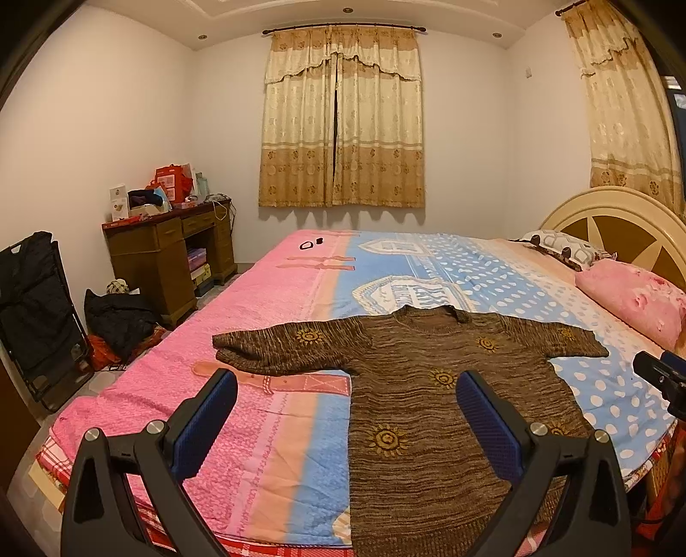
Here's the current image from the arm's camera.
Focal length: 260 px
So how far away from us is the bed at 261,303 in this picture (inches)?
roughly 25.0 inches
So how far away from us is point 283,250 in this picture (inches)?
roughly 45.8 inches
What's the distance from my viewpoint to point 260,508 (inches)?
roughly 8.1 inches
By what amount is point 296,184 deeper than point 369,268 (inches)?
roughly 49.9 inches
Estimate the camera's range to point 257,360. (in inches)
roughly 17.0 inches
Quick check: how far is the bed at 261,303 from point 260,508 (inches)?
roughly 19.4 inches
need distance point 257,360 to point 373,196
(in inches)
roughly 81.5 inches
